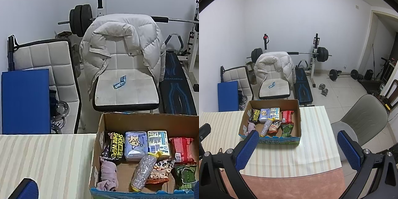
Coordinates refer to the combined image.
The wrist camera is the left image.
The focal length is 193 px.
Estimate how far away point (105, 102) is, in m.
1.223
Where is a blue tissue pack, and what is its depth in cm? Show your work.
Pixel: (136, 146)
Endpoints: (124, 146), (147, 146)
Span in the image = 147 - 124 = 23 px
Real span ≈ 7.3 cm
Depth = focal length · real span / span in the image = 193 · 7.3 / 23 = 61.3 cm
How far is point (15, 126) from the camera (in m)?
0.975
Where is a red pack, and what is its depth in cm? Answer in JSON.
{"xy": [182, 149], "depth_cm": 58.2}
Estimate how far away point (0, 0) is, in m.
0.793
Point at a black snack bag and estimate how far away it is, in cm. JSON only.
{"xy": [115, 150], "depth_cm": 58.2}
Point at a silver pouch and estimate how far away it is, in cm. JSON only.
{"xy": [141, 173], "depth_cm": 52.5}
